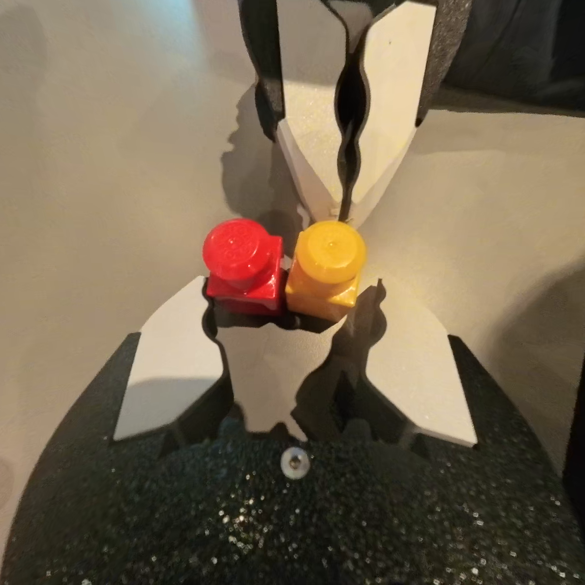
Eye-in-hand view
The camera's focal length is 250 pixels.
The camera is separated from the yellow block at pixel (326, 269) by 8.9 centimeters.
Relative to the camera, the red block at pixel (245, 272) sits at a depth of 9.3 centimeters.
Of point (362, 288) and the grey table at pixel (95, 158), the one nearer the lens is point (362, 288).
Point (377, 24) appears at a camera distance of 9.5 centimeters.
